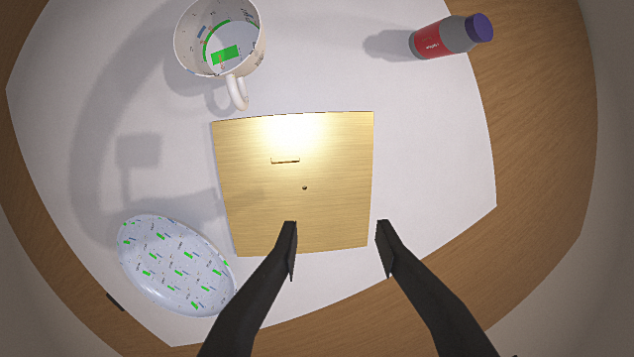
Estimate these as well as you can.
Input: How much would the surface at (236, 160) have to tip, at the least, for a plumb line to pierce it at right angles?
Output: 0 degrees
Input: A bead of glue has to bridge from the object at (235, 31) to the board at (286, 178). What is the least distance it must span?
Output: 0.022 m
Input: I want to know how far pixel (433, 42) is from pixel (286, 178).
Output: 0.244 m
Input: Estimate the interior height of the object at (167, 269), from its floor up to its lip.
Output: 0.028 m
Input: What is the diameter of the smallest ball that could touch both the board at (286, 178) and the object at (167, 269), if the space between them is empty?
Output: 0.016 m
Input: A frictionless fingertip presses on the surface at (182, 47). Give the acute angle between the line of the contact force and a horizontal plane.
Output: 1 degree
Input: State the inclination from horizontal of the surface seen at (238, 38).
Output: 0 degrees
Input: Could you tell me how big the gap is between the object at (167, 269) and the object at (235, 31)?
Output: 0.175 m
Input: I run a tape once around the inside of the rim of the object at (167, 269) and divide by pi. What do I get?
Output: 0.222 m
